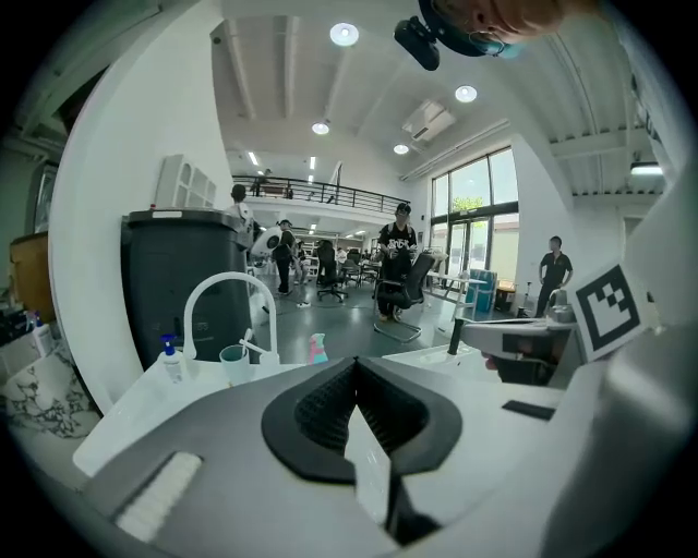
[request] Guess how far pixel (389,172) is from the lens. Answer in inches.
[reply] 227.9 in.
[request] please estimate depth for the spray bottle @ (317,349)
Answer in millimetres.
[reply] 415 mm.
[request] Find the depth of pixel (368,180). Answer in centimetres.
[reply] 582.6 cm.
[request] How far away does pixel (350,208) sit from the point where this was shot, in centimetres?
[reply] 564.3 cm.
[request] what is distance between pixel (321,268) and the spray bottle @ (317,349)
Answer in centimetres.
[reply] 267.2 cm.
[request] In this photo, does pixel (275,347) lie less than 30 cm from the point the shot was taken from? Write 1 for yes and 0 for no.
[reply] 0
